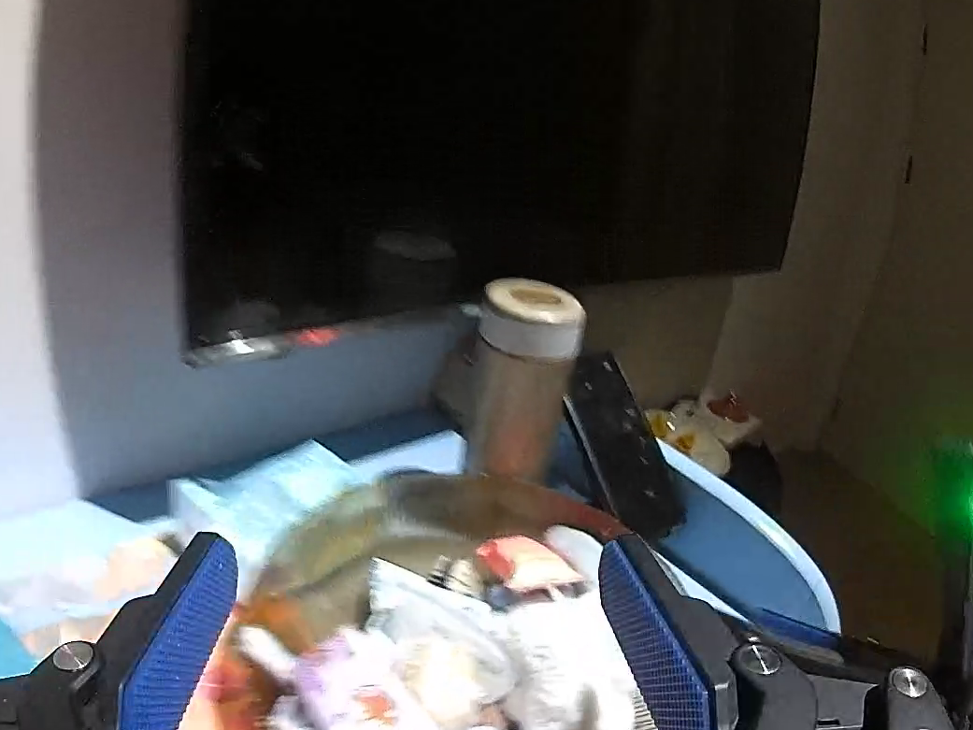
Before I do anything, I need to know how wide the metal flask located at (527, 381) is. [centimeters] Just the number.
7.1
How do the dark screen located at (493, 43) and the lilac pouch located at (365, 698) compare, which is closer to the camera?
lilac pouch
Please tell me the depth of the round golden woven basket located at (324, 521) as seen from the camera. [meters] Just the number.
0.380
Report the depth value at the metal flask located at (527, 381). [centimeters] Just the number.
38.7
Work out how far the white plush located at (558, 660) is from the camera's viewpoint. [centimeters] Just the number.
26.1
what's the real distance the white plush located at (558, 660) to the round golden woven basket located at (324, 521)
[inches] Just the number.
7.3
